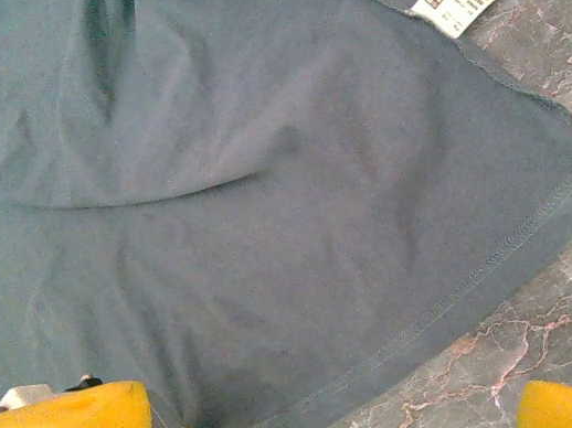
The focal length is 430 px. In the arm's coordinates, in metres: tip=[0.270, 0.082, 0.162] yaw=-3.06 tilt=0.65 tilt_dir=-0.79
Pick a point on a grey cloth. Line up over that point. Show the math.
Grey cloth: at (258, 190)
Where the gripper would land: (454, 313)
Gap right in the image ≈ -0.122 m
Gap up in the image ≈ 0.071 m
Image right, in the arm's axes = (cos(yaw), sin(yaw)) = (cos(-3.06), sin(-3.06)) = (-0.997, -0.082)
Image up, in the arm's axes = (-sin(yaw), cos(yaw)) = (0.082, -0.997)
Move = gap right × image right + gap up × image up = -0.122 × (-0.997, -0.082) + 0.071 × (0.082, -0.997) = (0.127, -0.061) m
New position = tip + move = (0.270, 0.082) + (0.127, -0.061) = (0.397, 0.021) m
Length of the move = √(0.127² + (-0.061)²) = 0.141 m
Lined up to begin with (within 0.02 m)? 0.141 ≥ 0.02, so no
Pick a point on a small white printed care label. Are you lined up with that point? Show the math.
Small white printed care label: at (453, 0)
Where the gripper would land: (454, 313)
Gap right in the image ≈ 0.000 m
Gap up in the image ≈ 0.166 m
Image right, in the arm's axes = (cos(yaw), sin(yaw)) = (cos(-3.06), sin(-3.06)) = (-0.997, -0.082)
Image up, in the arm's axes = (-sin(yaw), cos(yaw)) = (0.082, -0.997)
Move = gap right × image right + gap up × image up = 0.000 × (-0.997, -0.082) + 0.166 × (0.082, -0.997) = (0.014, -0.166) m
New position = tip + move = (0.270, 0.082) + (0.014, -0.166) = (0.284, -0.084) m
Length of the move = √(0.014² + (-0.166)²) = 0.167 m
Lined up (within 0.02 m)? 0.167 ≥ 0.02, so no
